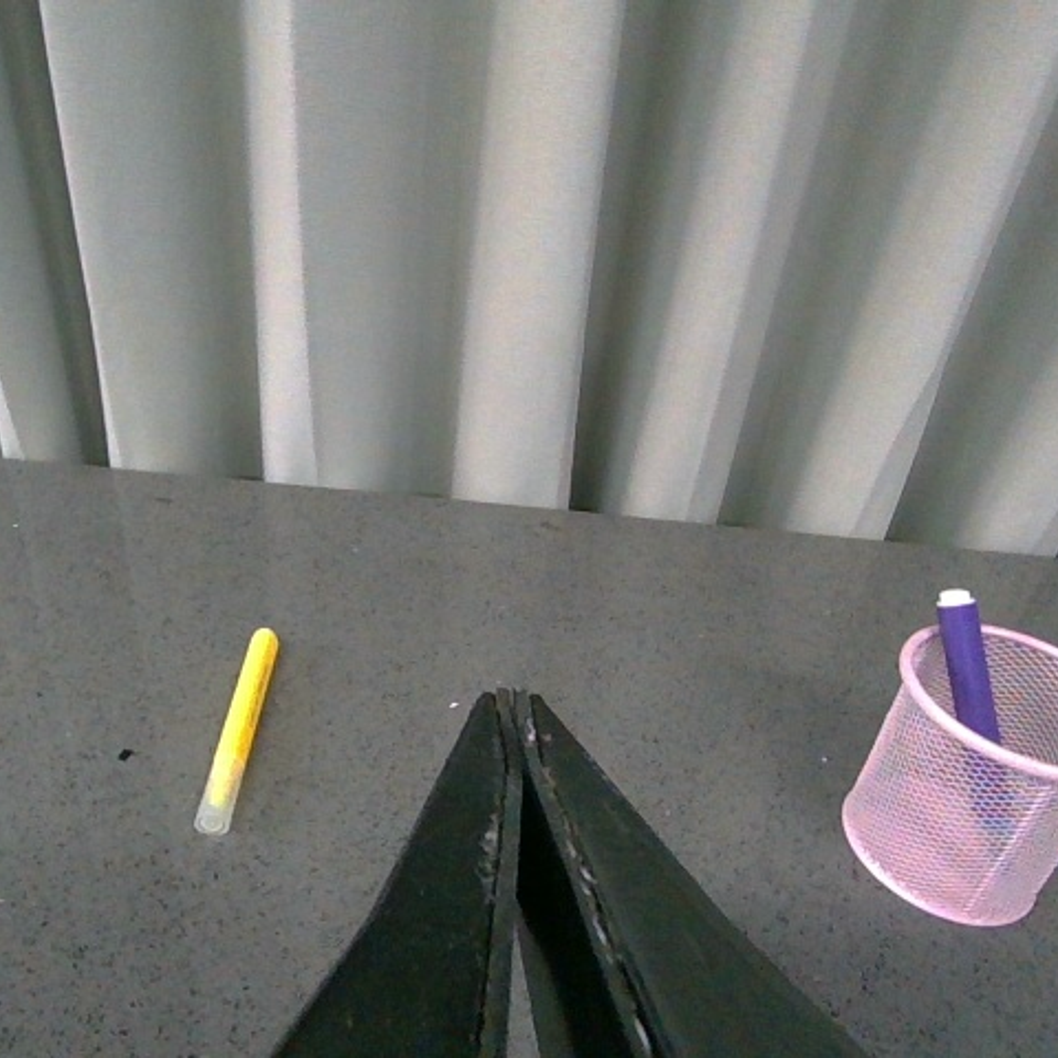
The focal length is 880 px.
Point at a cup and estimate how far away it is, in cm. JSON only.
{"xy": [984, 776], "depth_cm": 33.2}
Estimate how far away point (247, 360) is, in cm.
66.4
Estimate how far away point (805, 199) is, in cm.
54.6
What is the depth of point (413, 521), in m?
0.633
